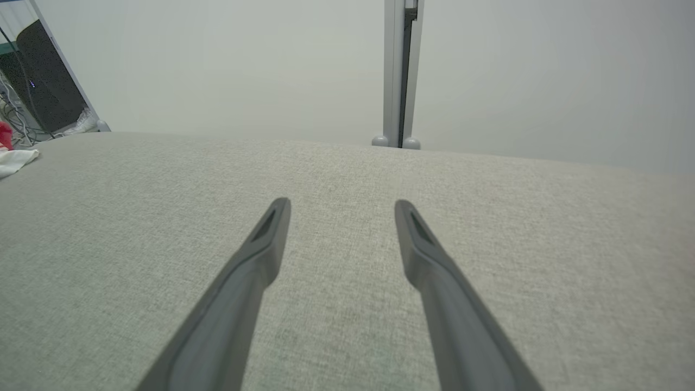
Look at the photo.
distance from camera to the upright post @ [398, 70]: 52 cm
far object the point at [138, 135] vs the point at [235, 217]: the point at [138, 135]
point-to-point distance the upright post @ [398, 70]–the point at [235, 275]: 54 cm
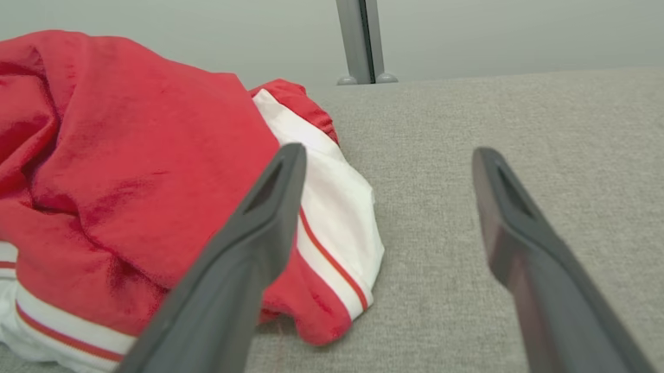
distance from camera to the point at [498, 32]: 62 cm
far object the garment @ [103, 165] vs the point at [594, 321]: the garment @ [103, 165]
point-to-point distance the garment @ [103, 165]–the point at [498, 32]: 59 cm
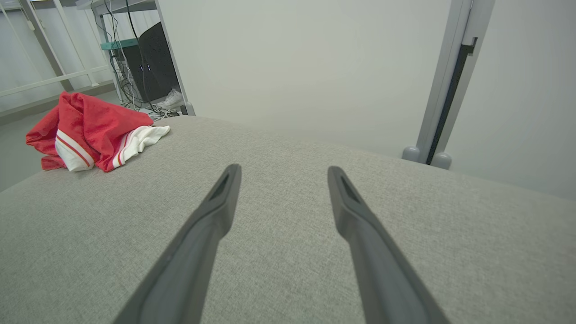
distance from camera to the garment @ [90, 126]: 35 cm
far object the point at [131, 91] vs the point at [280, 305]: the point at [131, 91]
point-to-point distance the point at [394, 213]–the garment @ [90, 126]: 46 cm
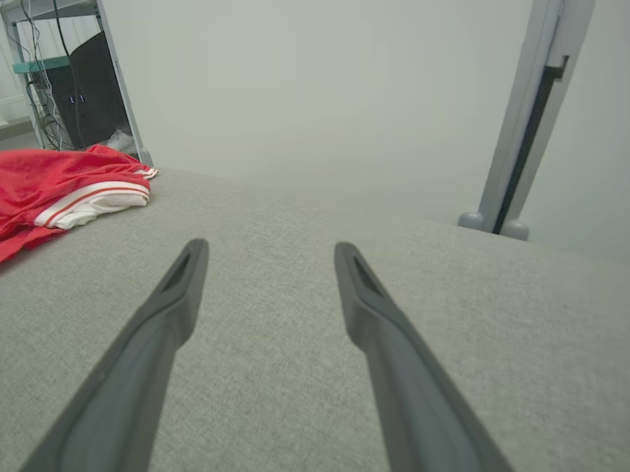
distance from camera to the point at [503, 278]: 28 cm
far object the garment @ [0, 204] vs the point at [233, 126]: the point at [233, 126]
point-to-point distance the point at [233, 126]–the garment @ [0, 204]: 55 cm
